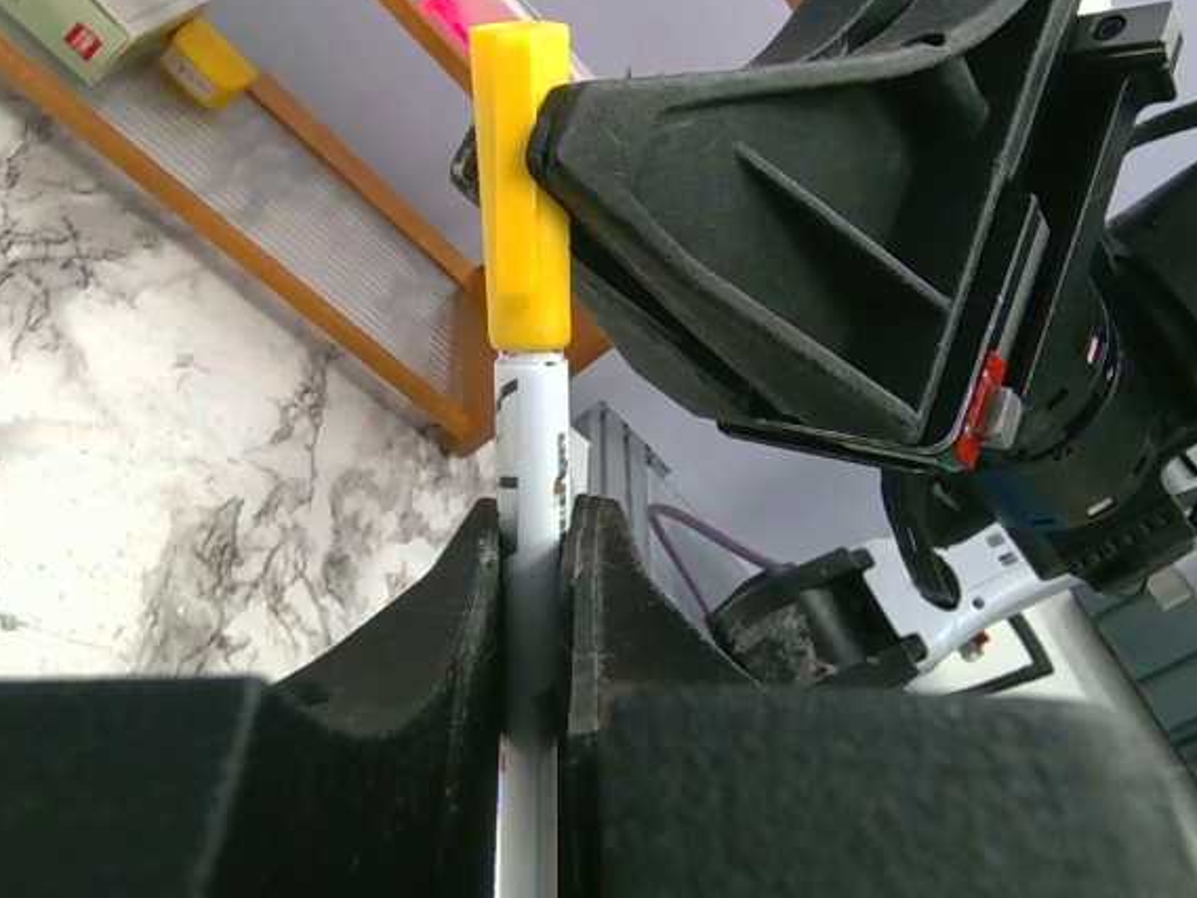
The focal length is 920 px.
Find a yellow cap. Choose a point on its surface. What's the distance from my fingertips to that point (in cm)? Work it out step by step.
Where the fingertips would meet: at (544, 518), depth ≈ 14.9 cm
Yellow cap: at (516, 51), depth ≈ 11.0 cm
Forward = object depth − fingertip depth = 11.0 − 14.9 = -3.9 cm
Right of the fingertips ≈ -0.2 cm
Down from the fingertips ≈ -6.1 cm
Total distance = √(forward² + right² + down²) = √((-3.9)² + (-0.2)² + (-6.1)²) = 7.2 cm
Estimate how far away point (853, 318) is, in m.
0.150
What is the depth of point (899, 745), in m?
0.032
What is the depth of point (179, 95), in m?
0.481
